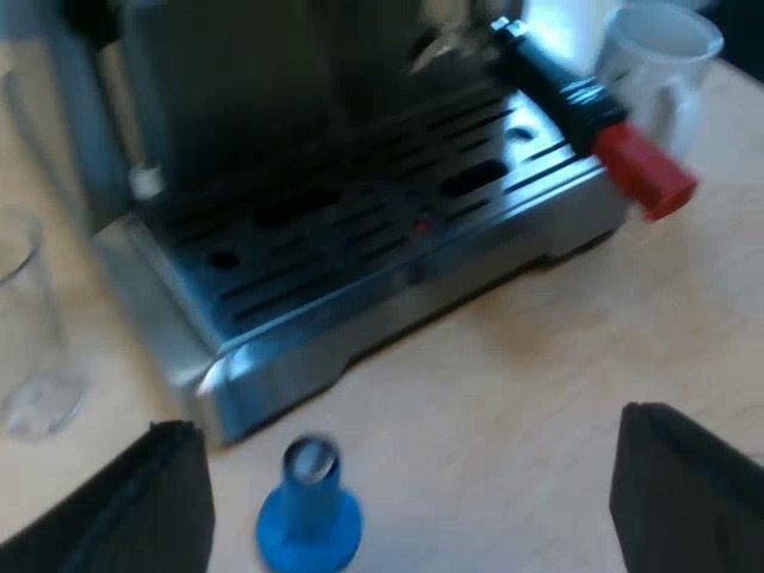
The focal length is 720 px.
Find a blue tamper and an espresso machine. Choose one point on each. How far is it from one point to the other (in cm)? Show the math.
Blue tamper: pixel (308, 507), depth ≈ 31.1 cm
Espresso machine: pixel (299, 179), depth ≈ 44.3 cm
Gap in the image plane ≈ 16.5 cm
Depth gap = 44.3 - 31.1 = 13.2 cm
Distance = sqrt(gap in the image plane^2 + depth gap^2) = sqrt(16.5^2 + 13.2^2) = 21.1 cm
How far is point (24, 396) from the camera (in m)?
0.35
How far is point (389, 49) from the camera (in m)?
0.45
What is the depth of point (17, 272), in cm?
29.8
